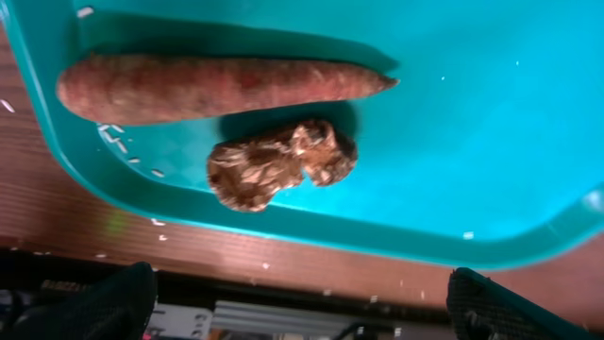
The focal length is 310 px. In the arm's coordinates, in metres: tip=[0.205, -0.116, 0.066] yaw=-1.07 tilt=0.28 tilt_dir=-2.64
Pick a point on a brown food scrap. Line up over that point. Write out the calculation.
Brown food scrap: pixel (257, 164)
Spot straight below the gripper: (301, 158)
Gap right in the picture ≈ -0.020 m
Gap up in the picture ≈ -0.001 m
Picture right, in the arm's axes = (cos(yaw), sin(yaw)) = (cos(-1.07), sin(-1.07)) = (0.480, -0.877)
Picture up, in the arm's axes = (-sin(yaw), cos(yaw)) = (0.877, 0.480)
Move = gap right × picture right + gap up × picture up = -0.020 × (0.480, -0.877) + (-0.001) × (0.877, 0.480) = (-0.010, 0.017) m
Goal = tip + move = (0.205, -0.116) + (-0.010, 0.017) = (0.195, -0.099) m
Length of the move = √((-0.010)² + 0.017²) = 0.01972 m
Lined up before the move (within 0.02 m)? 0.01972 < 0.02, so yes
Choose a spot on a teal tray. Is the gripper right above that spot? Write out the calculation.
Teal tray: pixel (468, 193)
Spot straight below the gripper: (301, 158)
Gap right in the picture ≈ 0.099 m
Gap up in the picture ≈ -0.042 m
Picture right, in the arm's axes = (cos(yaw), sin(yaw)) = (cos(-1.07), sin(-1.07)) = (0.480, -0.877)
Picture up, in the arm's axes = (-sin(yaw), cos(yaw)) = (0.877, 0.480)
Move = gap right × picture right + gap up × picture up = 0.099 × (0.480, -0.877) + (-0.042) × (0.877, 0.480) = (0.011, -0.107) m
Goal = tip + move = (0.205, -0.116) + (0.011, -0.107) = (0.216, -0.223) m
Length of the move = √(0.011² + (-0.107)²) = 0.108 m
Lined up (within 0.02 m)? 0.108 ≥ 0.02, so no
